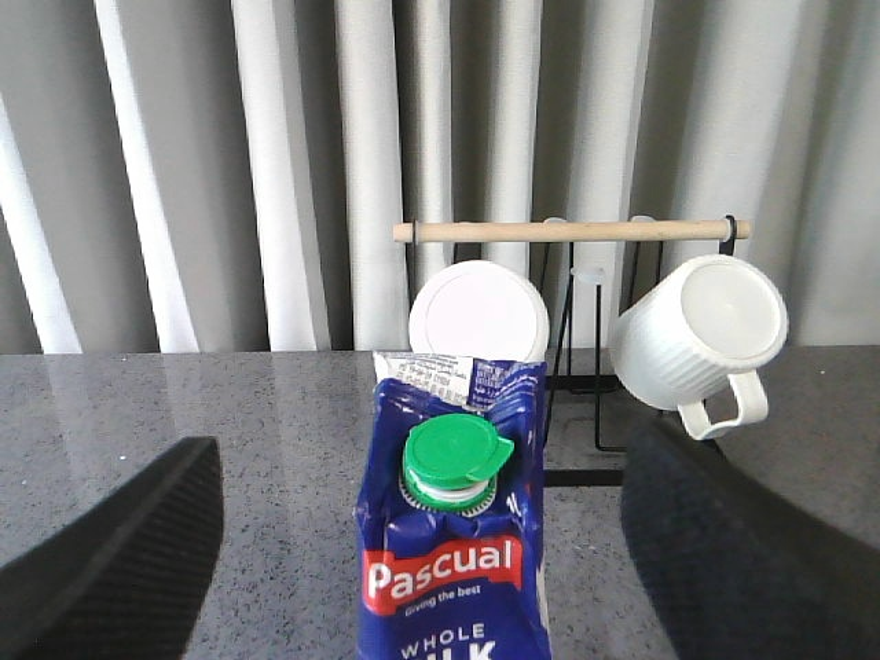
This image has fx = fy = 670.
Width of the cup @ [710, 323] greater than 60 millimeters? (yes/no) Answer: Yes
